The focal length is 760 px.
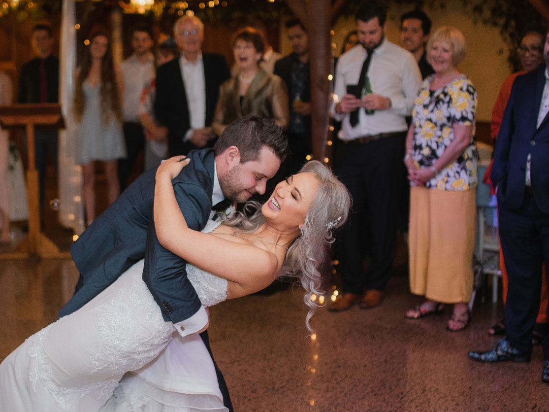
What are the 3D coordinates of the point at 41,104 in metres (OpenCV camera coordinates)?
(-1.82, -0.80, 5.89)

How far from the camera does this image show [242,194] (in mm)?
2102

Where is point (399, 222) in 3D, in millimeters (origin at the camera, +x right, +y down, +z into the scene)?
(834, 109, 5222)

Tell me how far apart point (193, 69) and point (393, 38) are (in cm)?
750

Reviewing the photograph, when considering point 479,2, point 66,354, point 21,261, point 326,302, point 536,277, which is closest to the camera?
point 66,354

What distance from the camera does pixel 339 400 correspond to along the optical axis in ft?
10.7

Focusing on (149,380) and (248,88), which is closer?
(149,380)

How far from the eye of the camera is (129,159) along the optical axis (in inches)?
264

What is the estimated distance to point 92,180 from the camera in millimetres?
6435

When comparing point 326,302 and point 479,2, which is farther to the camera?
point 479,2

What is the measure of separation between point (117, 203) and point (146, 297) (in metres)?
0.33

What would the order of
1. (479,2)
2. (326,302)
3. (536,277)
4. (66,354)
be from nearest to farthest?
1. (66,354)
2. (536,277)
3. (326,302)
4. (479,2)

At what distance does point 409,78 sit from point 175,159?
269 centimetres

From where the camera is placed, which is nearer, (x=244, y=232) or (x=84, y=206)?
(x=244, y=232)

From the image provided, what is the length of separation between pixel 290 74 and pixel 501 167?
221 cm

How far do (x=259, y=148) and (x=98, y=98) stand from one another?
4.42m

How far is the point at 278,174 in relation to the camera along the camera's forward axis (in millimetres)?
4891

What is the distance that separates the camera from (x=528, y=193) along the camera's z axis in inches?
141

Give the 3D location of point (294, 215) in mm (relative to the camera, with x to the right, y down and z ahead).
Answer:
(52, 26, 2083)

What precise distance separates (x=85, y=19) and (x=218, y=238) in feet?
15.2

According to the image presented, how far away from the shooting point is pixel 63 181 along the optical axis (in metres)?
6.05

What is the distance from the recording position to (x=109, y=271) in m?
2.17

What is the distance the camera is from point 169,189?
2026 millimetres
